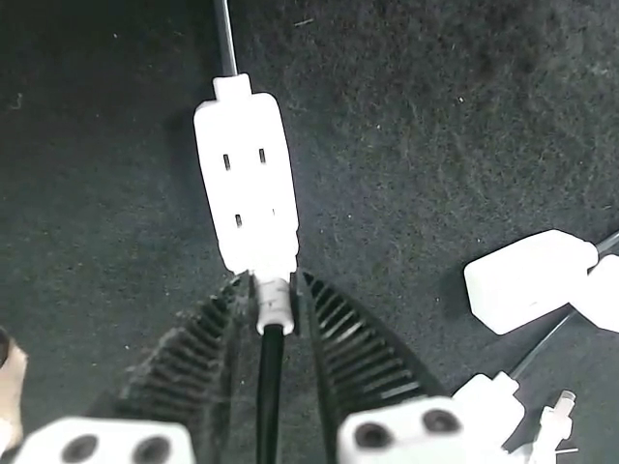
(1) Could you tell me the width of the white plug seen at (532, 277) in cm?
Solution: Maybe 3.3 centimetres.
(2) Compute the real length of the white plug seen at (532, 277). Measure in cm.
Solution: close to 5.8 centimetres
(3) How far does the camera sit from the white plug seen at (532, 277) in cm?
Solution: Estimated at 18.4 centimetres.
